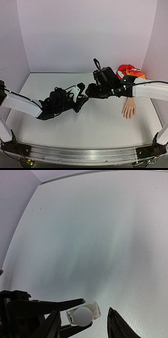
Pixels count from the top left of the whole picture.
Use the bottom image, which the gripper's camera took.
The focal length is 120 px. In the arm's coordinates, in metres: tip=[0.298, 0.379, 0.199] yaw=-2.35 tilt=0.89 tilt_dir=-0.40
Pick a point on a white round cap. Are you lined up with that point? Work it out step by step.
White round cap: at (82, 316)
Spot straight below the gripper: (98, 310)
Error right in the image ≈ -0.012 m
Error up in the image ≈ -0.005 m
Image right, in the arm's axes = (cos(yaw), sin(yaw)) = (cos(-2.35), sin(-2.35)) = (-0.703, -0.711)
Image up, in the arm's axes = (-sin(yaw), cos(yaw)) = (0.711, -0.703)
Move = error right * image right + error up * image up = -0.012 * (-0.703, -0.711) + (-0.005) * (0.711, -0.703) = (0.005, 0.012) m
Target = tip + move = (0.298, 0.379) + (0.005, 0.012) = (0.303, 0.391) m
Length of the move = sqrt(0.005^2 + 0.012^2) = 0.013 m
Lined up (within 0.02 m)? 0.013 < 0.02, so yes
